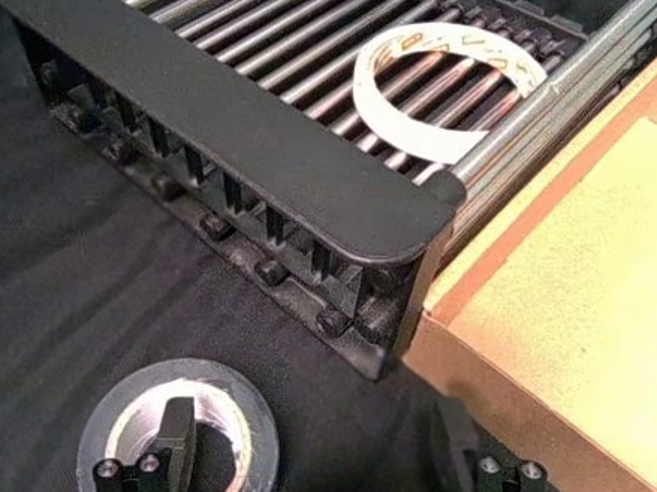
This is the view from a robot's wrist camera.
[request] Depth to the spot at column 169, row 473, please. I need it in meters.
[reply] I'd say 0.154 m.
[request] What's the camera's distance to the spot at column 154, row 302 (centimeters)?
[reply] Estimated at 22.9 cm.
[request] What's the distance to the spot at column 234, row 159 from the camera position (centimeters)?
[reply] Roughly 15.5 cm from the viewpoint.
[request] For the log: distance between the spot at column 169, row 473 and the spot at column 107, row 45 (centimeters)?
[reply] Estimated: 13.1 cm.
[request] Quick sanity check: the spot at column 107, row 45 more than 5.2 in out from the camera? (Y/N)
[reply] Y
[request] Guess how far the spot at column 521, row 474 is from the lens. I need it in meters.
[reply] Approximately 0.155 m.
